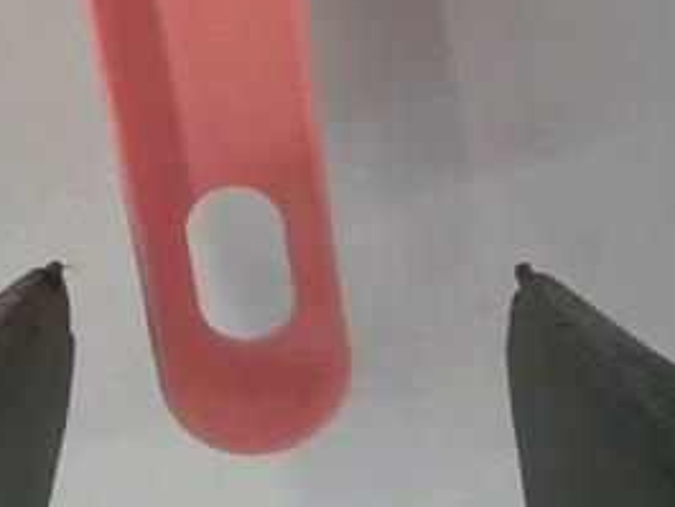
Input: Does this frame include the pink dustpan?
Output: Yes
